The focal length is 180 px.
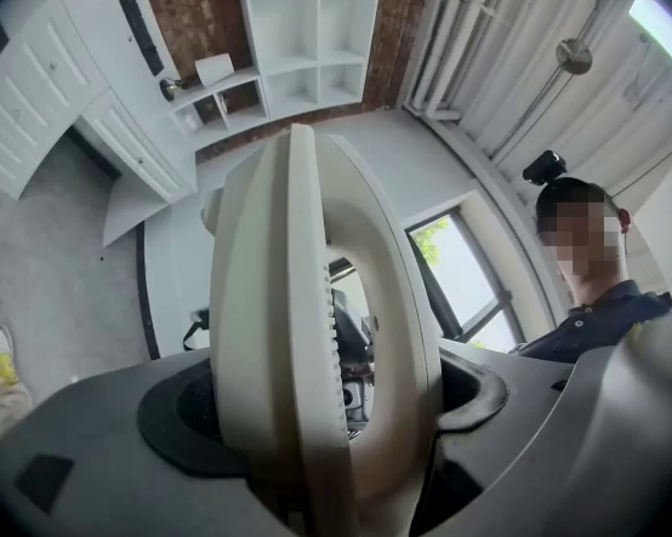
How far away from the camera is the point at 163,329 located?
3.054 ft

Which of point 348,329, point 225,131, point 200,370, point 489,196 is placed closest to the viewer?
point 200,370

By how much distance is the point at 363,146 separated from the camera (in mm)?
1336

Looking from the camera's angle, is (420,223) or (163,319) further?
(420,223)

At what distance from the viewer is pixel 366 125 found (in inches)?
55.44

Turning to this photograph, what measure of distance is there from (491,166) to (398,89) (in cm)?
115.8

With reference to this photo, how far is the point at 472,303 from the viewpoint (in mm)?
1450

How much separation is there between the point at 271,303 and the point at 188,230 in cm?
147.1

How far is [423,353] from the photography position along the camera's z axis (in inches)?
2.74

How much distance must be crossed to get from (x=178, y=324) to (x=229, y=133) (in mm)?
1266

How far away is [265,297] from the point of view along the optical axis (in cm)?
6.8

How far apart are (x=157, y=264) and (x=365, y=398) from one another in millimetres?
1569

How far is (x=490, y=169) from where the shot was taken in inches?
48.62

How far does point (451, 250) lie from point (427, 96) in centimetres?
142.0

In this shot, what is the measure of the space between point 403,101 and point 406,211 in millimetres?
1385

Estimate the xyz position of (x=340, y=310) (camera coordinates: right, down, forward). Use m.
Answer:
(0.004, 0.038, 0.165)

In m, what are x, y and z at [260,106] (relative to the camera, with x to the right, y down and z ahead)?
(-0.507, -1.096, 0.920)

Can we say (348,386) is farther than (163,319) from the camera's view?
No

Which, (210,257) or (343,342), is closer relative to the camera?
(343,342)

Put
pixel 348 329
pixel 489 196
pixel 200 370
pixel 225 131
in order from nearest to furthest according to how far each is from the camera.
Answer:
pixel 200 370 → pixel 348 329 → pixel 225 131 → pixel 489 196

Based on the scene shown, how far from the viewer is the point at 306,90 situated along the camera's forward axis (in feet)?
3.164

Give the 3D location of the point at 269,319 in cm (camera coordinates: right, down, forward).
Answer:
(-2.5, 1.9, 6.6)

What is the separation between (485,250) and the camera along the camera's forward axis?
1.515 m
